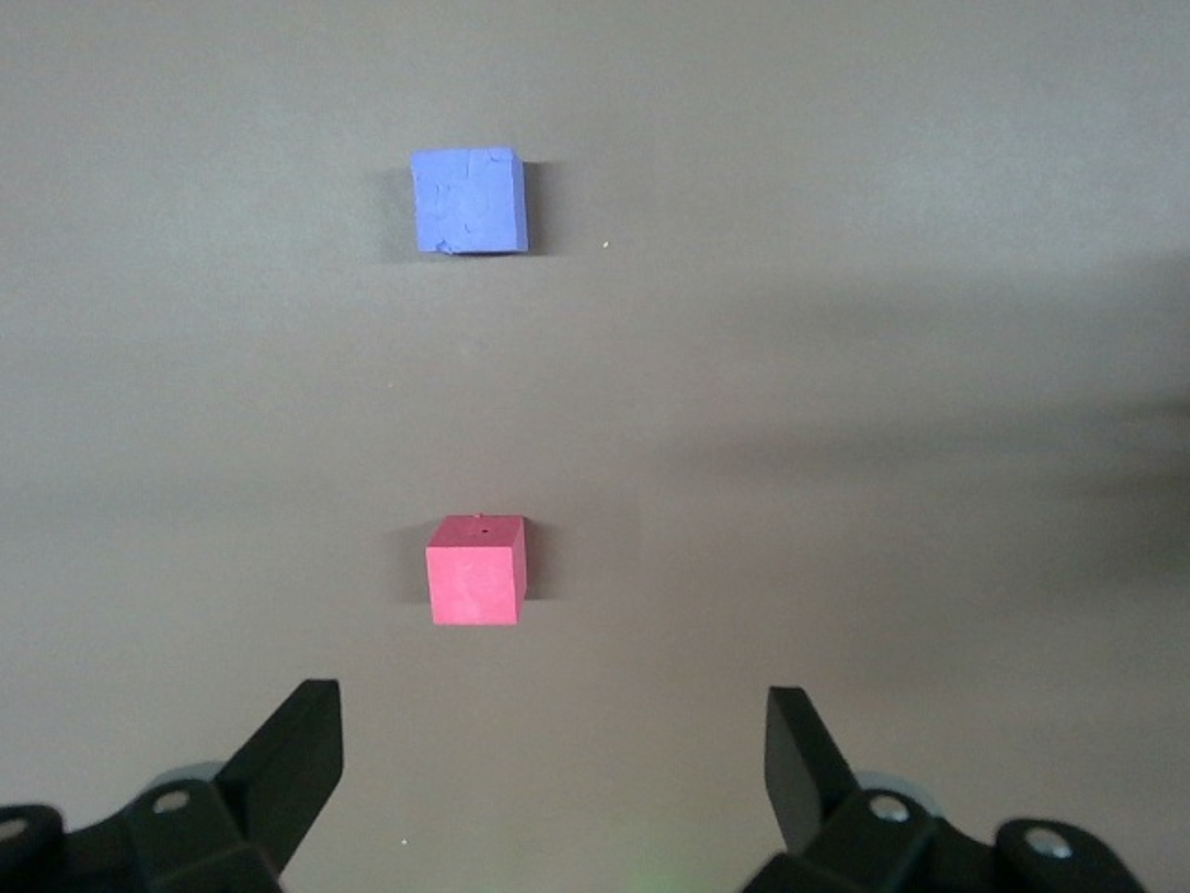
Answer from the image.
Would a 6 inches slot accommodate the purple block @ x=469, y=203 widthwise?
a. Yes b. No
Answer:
a. Yes
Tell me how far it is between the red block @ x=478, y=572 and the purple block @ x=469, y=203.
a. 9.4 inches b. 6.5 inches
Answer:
a. 9.4 inches
